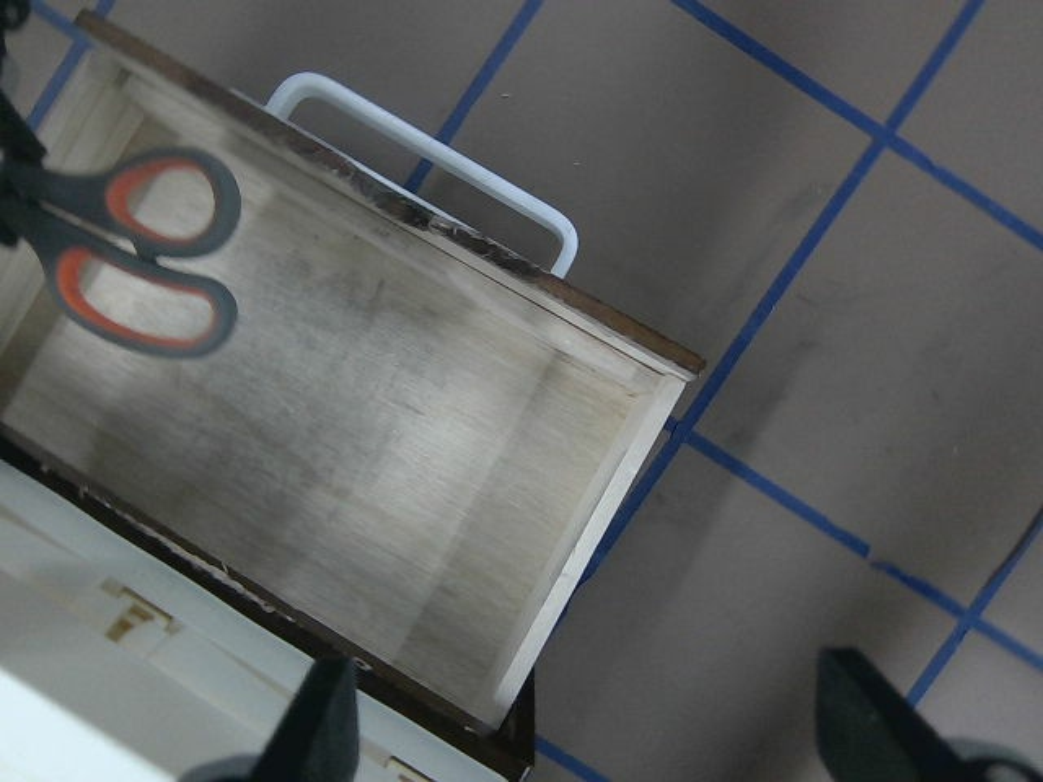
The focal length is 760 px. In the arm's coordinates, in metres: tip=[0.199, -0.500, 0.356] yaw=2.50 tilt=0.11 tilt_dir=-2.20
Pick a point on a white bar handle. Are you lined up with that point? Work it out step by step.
White bar handle: pixel (299, 88)
Going straight down, the gripper lands at: (550, 499)
Offset right in the image ≈ -0.119 m
Offset up in the image ≈ 0.208 m
Image right, in the arm's axes = (cos(yaw), sin(yaw)) = (cos(2.50), sin(2.50)) = (-0.801, 0.598)
Image up, in the arm's axes = (-sin(yaw), cos(yaw)) = (-0.598, -0.801)
Move = offset right × image right + offset up × image up = -0.119 × (-0.801, 0.598) + 0.208 × (-0.598, -0.801) = (-0.029, -0.238) m
Goal = tip + move = (0.199, -0.500) + (-0.029, -0.238) = (0.170, -0.738) m
Distance to move = √((-0.029)² + (-0.238)²) = 0.240 m
Lined up (within 0.02 m)? 0.240 ≥ 0.02, so no
